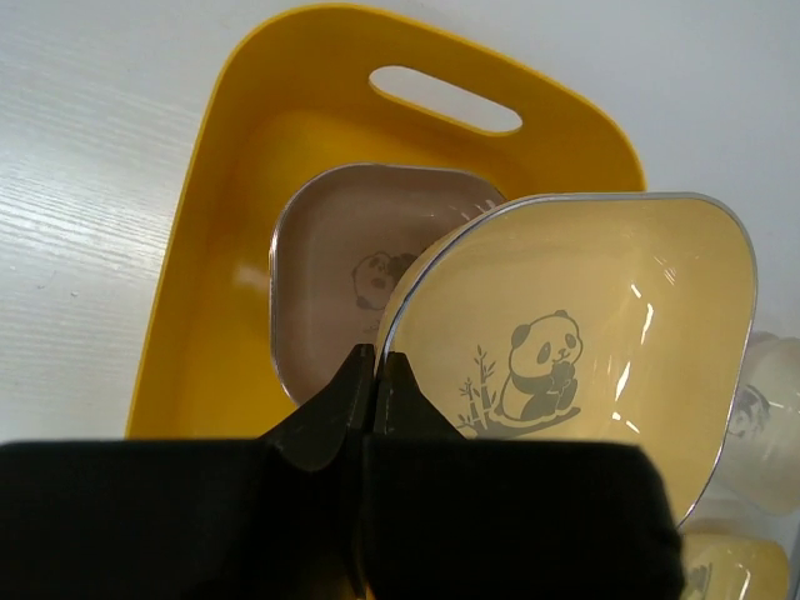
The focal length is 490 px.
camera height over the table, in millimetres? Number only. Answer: 306
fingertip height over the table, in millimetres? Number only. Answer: 166
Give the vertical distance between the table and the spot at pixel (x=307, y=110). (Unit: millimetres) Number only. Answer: 17
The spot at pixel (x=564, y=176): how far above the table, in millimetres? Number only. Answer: 74
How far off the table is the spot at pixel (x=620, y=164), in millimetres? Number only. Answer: 109
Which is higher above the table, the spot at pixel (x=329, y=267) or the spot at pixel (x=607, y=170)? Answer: spot at pixel (x=607, y=170)
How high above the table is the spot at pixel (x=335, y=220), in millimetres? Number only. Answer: 34
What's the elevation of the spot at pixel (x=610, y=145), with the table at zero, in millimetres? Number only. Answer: 110
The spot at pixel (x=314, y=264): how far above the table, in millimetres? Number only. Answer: 31
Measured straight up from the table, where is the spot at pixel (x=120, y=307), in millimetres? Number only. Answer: 0
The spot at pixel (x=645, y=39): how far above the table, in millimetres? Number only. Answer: 0
